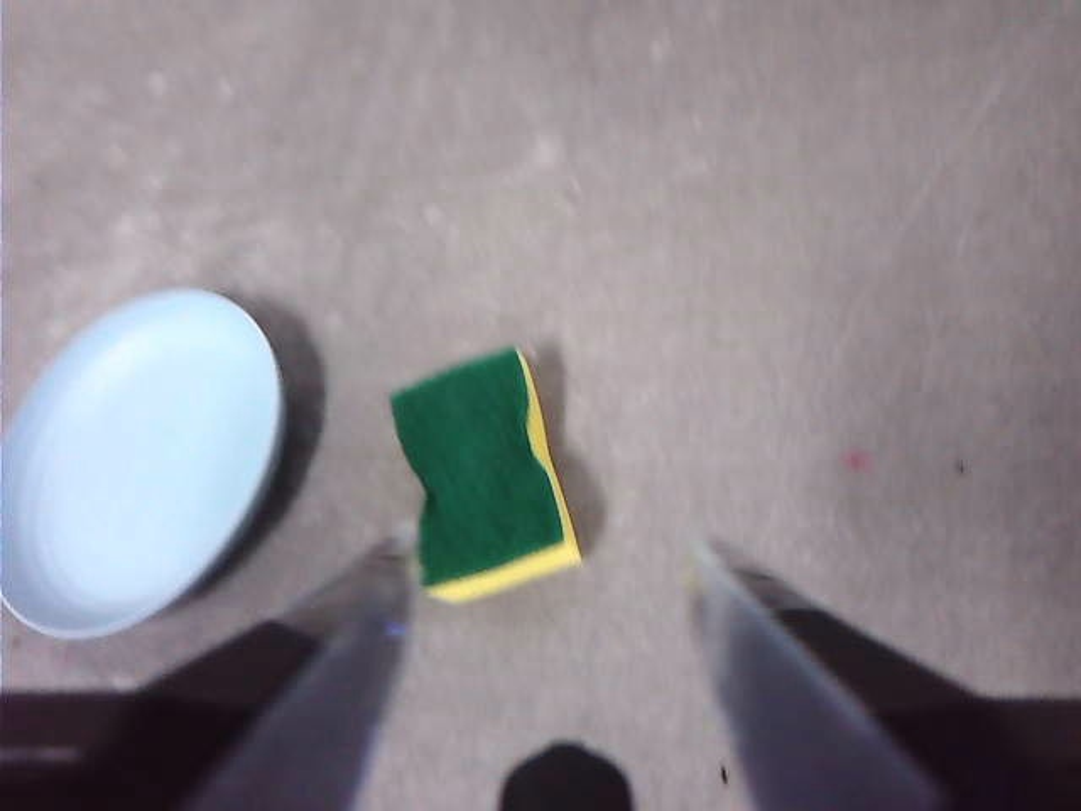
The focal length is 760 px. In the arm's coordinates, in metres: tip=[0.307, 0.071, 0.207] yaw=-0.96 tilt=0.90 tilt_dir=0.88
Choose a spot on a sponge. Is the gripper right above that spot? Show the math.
Sponge: pixel (497, 531)
Where the gripper would land: (708, 692)
Gap right in the picture ≈ -0.076 m
Gap up in the picture ≈ 0.062 m
Picture right, in the arm's axes = (cos(yaw), sin(yaw)) = (cos(-0.96), sin(-0.96)) = (0.574, -0.819)
Picture up, in the arm's axes = (-sin(yaw), cos(yaw)) = (0.819, 0.574)
Move = gap right × picture right + gap up × picture up = -0.076 × (0.574, -0.819) + 0.062 × (0.819, 0.574) = (0.007, 0.098) m
New position = tip + move = (0.307, 0.071) + (0.007, 0.098) = (0.314, 0.169) m
Distance to move = √(0.007² + 0.098²) = 0.098 m
Lined up (within 0.02 m)? 0.098 ≥ 0.02, so no
